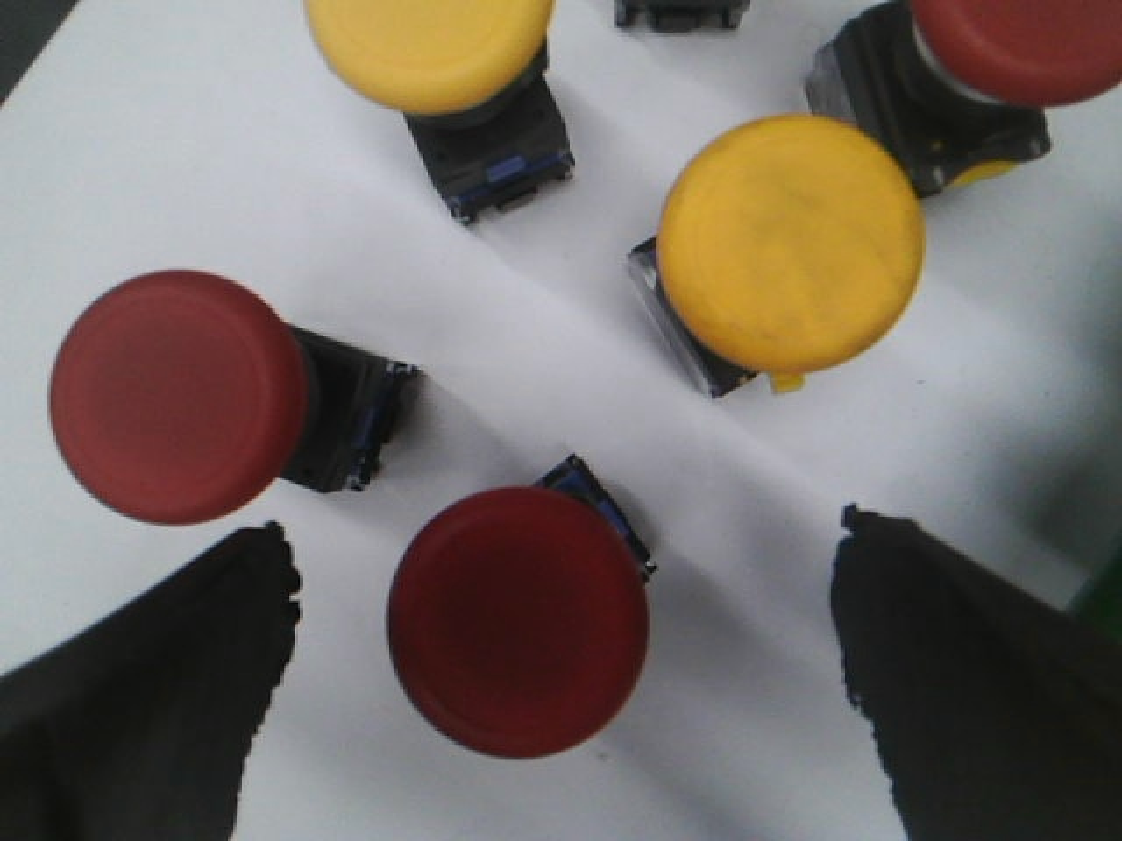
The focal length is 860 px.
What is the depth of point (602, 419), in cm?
19.9
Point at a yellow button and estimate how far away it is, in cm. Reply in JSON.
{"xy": [793, 223], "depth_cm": 12.4}
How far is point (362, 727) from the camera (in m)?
0.20
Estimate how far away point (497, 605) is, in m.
0.12
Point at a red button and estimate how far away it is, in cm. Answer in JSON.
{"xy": [516, 621], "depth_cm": 12.4}
